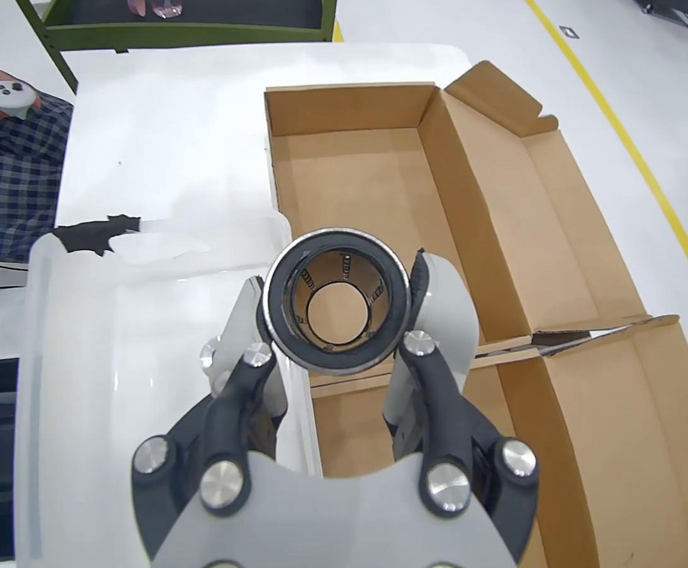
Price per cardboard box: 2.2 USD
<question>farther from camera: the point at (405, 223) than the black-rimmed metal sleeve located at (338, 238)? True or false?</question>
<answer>true</answer>
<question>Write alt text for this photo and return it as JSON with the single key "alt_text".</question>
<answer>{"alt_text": "Robot-style gripper holding a hollow round part over open cardboard boxes and a clear plastic bin on a white table"}</answer>
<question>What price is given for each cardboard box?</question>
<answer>Each cardboard box is listed at 2.2 USD.</answer>
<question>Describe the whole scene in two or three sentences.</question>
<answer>A two-fingered gripper holds a hollow, ring-shaped part with a dark rim above a white table. Open brown cardboard boxes sit on the right and a translucent plastic bin is on the left. Behind the table there is a green-framed surface, and a yellow line runs across the pale floor.</answer>
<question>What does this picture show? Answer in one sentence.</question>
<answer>It shows a gripper grasping a hollow cylindrical part above a table with open cardboard boxes and a translucent bin.</answer>
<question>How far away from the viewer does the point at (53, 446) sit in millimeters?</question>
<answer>262 mm</answer>
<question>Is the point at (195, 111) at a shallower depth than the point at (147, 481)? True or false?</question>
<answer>false</answer>
